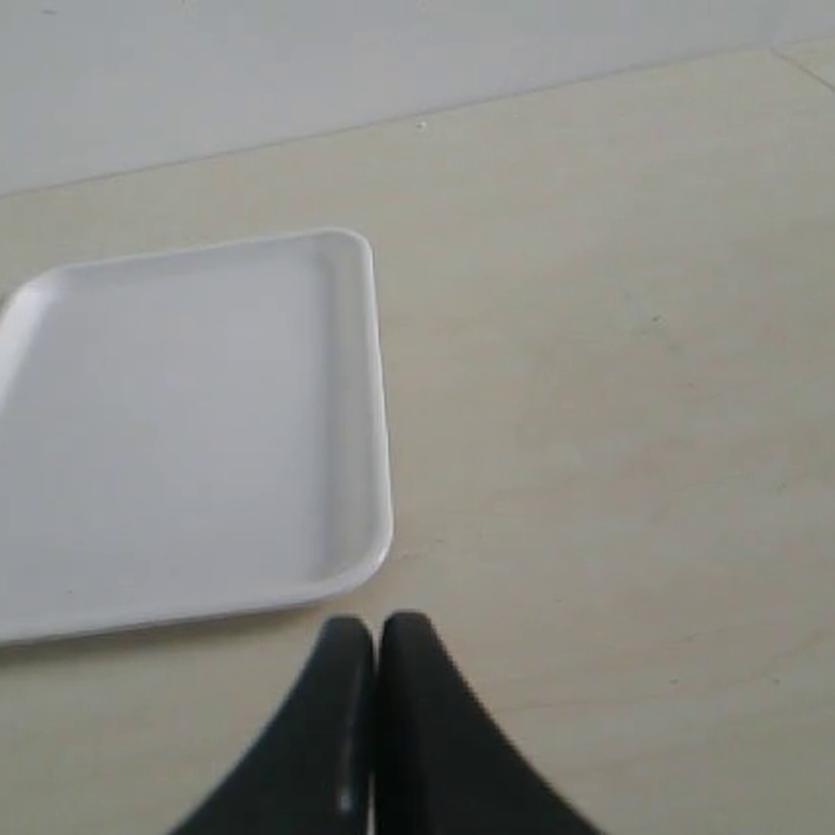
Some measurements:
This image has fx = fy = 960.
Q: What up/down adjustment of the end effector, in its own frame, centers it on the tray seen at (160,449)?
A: Move 8.0 cm down.
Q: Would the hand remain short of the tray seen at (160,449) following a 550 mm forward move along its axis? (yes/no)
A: no
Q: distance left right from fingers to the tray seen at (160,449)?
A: Looks like 8.9 cm to the left.
